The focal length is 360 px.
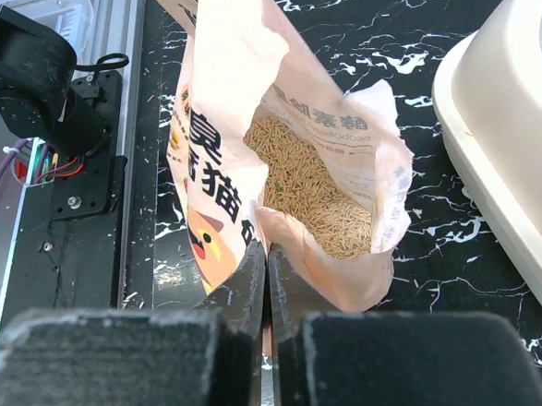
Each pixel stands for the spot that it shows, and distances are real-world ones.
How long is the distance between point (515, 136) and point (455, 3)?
0.28 m

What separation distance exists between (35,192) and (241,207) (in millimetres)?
377

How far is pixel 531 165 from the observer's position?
0.22 m

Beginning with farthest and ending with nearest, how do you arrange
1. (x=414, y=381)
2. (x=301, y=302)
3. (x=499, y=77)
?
(x=499, y=77) > (x=301, y=302) > (x=414, y=381)

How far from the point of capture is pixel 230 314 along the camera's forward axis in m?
0.08

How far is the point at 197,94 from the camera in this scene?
141 millimetres

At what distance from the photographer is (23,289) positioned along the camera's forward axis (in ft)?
1.22

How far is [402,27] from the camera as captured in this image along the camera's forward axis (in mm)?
415

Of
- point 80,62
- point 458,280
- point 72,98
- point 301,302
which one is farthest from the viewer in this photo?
point 80,62

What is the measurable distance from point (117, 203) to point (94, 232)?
0.04 m

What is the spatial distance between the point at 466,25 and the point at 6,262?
0.57m

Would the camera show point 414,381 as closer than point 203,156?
Yes

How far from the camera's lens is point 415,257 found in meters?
0.31

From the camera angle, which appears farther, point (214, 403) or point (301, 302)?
point (301, 302)

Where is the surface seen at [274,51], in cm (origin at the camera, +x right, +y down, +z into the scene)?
(0.1, -5.7, 13.5)

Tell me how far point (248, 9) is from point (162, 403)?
134 millimetres

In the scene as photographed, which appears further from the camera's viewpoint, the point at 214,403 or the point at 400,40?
the point at 400,40

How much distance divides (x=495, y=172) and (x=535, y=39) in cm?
8.3

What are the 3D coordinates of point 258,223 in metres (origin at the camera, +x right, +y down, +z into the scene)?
(-0.005, 0.008, 0.141)

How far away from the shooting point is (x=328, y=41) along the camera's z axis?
42.7cm

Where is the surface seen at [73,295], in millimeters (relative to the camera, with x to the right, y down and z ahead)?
(-198, 93, 359)

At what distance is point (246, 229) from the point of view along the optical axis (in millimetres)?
149

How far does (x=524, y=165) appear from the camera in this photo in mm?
220
